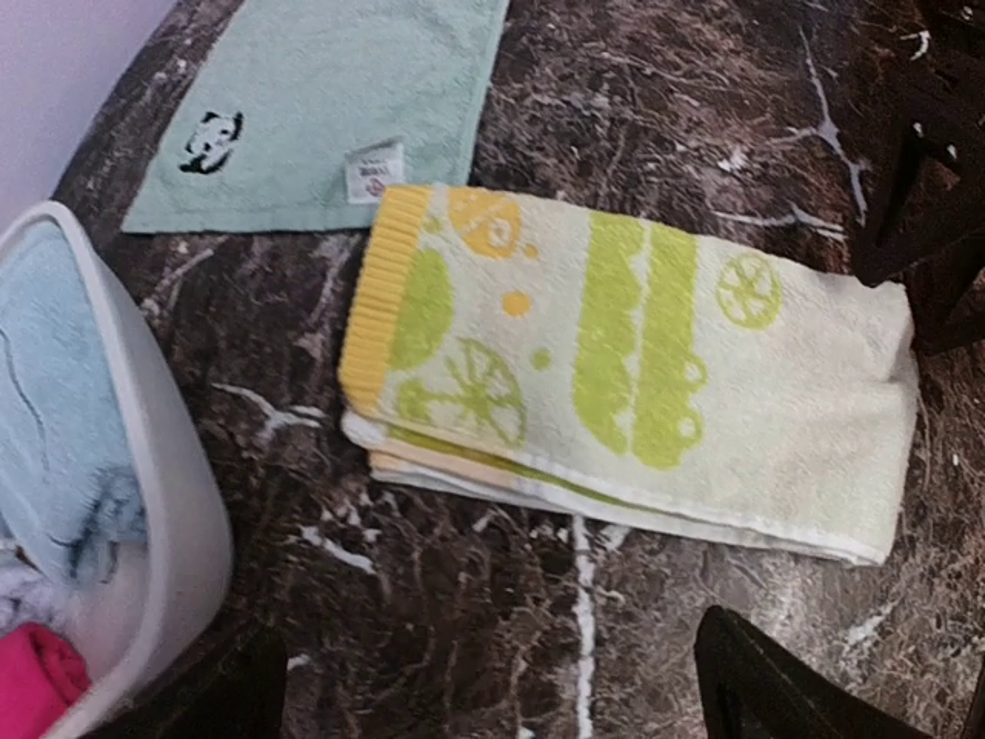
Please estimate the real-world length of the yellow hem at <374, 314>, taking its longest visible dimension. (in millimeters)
about 94 millimeters
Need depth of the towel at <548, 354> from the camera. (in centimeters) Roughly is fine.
about 20 centimeters
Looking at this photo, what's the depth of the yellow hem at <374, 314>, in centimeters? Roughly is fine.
about 21 centimeters
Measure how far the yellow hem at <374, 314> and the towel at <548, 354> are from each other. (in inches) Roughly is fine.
about 3 inches
